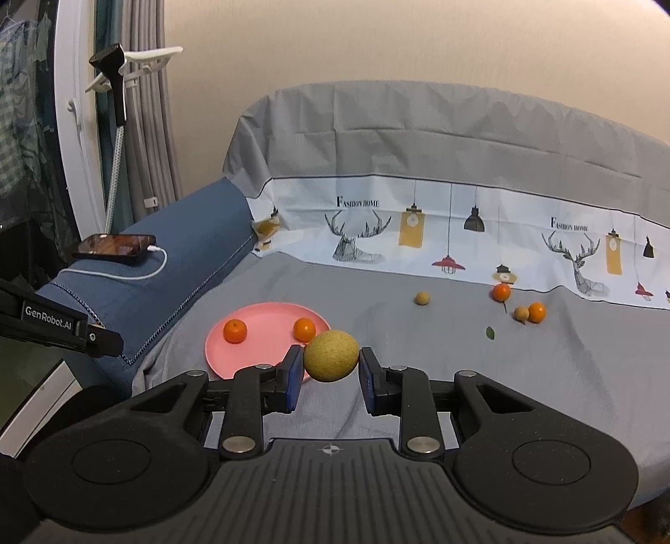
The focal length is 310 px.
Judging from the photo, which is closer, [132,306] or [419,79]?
[132,306]

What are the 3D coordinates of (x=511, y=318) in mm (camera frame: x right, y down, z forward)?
(344, 73, 530)

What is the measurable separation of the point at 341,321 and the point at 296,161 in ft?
1.58

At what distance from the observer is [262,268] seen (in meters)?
0.70

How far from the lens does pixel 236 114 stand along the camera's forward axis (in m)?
0.96

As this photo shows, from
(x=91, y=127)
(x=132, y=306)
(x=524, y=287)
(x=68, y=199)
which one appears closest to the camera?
(x=132, y=306)

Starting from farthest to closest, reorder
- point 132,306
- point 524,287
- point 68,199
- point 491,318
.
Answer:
point 68,199, point 524,287, point 491,318, point 132,306

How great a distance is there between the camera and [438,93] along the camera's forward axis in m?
0.69

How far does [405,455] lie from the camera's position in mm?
56

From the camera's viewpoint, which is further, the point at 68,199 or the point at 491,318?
the point at 68,199

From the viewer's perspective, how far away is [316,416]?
37.8 centimetres

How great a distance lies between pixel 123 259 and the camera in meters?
0.42

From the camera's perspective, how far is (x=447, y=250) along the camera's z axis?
2.460ft

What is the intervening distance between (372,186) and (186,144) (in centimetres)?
79.2

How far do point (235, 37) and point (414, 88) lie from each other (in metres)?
0.67

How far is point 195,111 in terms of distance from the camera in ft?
3.24

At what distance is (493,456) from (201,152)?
4.164 feet

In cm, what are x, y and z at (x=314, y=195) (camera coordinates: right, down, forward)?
(-5.0, -23.2, 83.5)

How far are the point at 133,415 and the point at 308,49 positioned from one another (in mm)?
1069

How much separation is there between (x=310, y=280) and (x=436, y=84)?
0.62 metres

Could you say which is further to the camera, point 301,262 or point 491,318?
point 301,262

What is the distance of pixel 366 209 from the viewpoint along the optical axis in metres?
0.81

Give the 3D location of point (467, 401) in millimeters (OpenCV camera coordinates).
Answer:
(36, 32, 74)
